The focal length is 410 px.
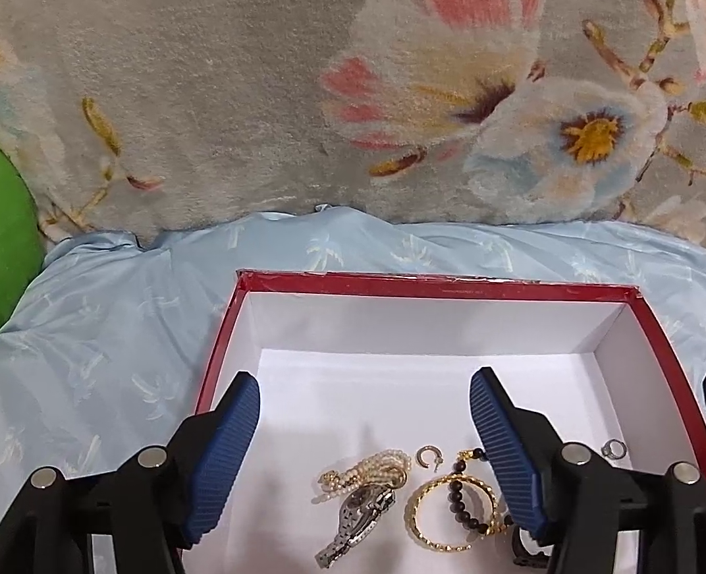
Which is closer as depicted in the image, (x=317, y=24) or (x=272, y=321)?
(x=317, y=24)

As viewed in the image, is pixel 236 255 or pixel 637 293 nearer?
pixel 637 293

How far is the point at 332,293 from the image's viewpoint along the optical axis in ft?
0.97

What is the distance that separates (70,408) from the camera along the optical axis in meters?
0.28

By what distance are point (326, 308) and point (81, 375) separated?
0.24 metres

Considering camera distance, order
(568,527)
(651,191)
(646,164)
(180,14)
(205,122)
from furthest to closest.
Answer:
(651,191) > (646,164) > (205,122) > (180,14) > (568,527)

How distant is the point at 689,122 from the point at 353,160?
1.209 ft

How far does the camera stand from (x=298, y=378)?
32.8 centimetres

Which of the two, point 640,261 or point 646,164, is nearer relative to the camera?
point 646,164

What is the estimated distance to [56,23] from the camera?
0.722ft

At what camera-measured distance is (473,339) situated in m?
0.33

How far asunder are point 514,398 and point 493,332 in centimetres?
6.1

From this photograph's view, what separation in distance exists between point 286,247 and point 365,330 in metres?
0.11

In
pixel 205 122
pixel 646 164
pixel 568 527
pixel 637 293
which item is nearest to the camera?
pixel 568 527

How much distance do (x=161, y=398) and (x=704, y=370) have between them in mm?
552

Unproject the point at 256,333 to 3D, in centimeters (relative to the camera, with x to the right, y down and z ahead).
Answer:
(-7.8, 3.8, 32.2)

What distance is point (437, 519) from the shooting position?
0.24m

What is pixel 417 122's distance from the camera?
0.33 metres

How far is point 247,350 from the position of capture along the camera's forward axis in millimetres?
305

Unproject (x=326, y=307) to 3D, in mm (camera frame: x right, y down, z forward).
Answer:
(-19, 15, 304)

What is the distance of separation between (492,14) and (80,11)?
13.08 inches

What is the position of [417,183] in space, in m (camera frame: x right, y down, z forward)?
(0.065, -0.103, 0.392)

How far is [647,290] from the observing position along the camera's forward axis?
1.194 feet
